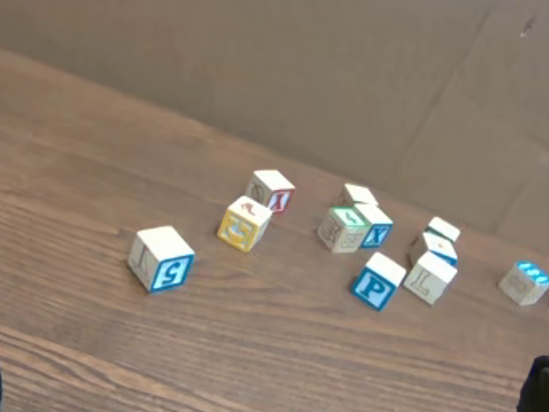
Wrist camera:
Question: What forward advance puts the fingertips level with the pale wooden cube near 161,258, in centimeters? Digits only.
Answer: 21.9

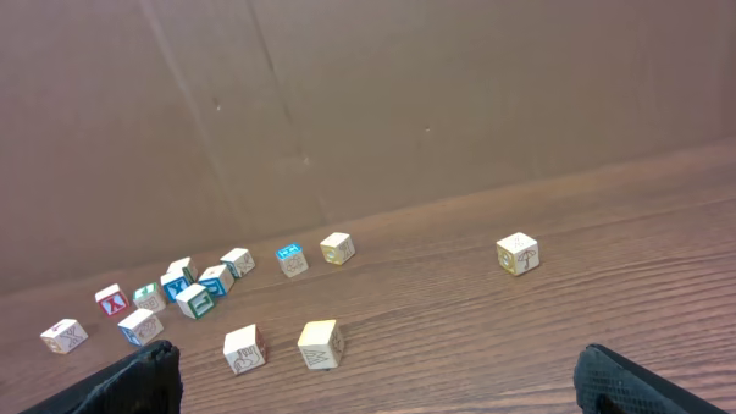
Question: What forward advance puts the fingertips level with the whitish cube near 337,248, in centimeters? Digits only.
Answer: 37.5

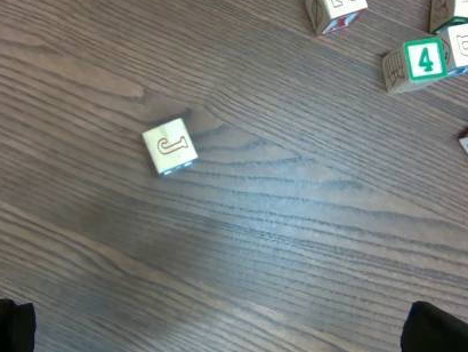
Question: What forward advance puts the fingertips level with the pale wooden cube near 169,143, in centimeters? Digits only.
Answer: 17.4

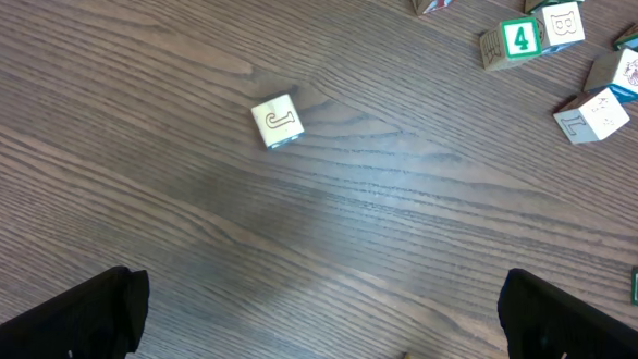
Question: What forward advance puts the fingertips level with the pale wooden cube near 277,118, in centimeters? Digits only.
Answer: 17.4

